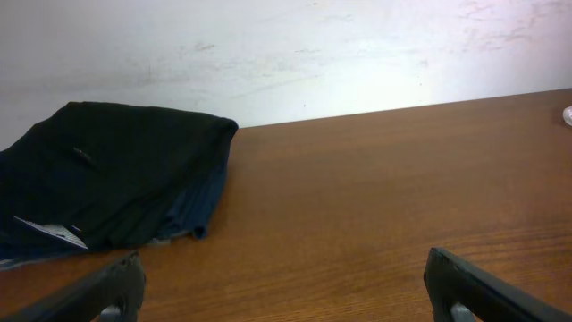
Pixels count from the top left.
the black garment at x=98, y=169 lateral side relative to the gripper:
Left
forward distance from the fingertips along the gripper's pointing direction to the black garment:
25.4 centimetres
